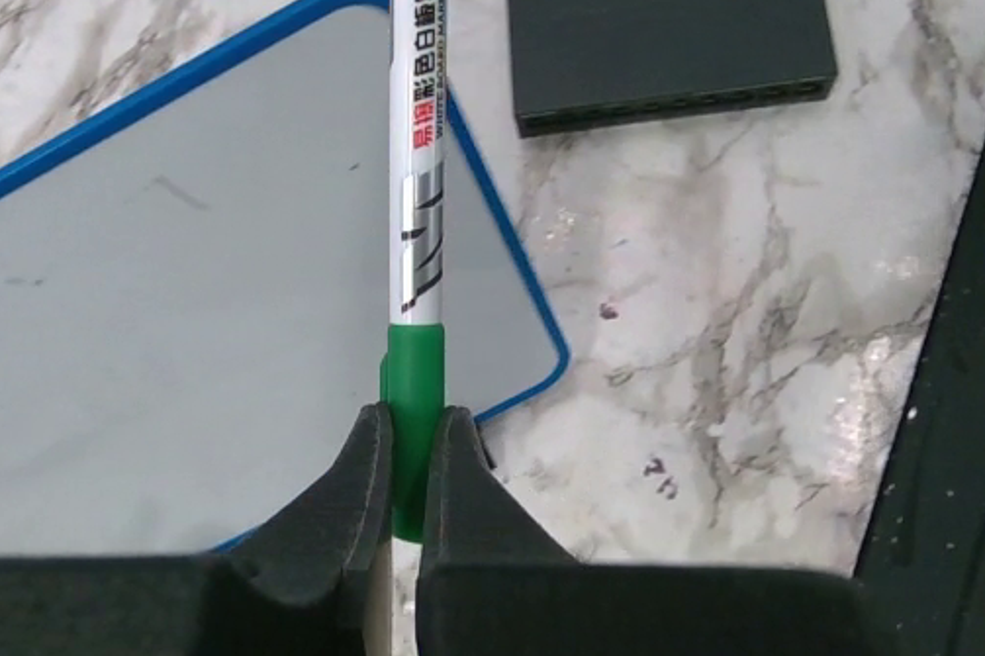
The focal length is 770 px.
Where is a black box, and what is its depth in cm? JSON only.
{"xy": [700, 16], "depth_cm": 38.8}
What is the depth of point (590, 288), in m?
0.389
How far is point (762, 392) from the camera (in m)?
0.359
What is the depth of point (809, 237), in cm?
37.3
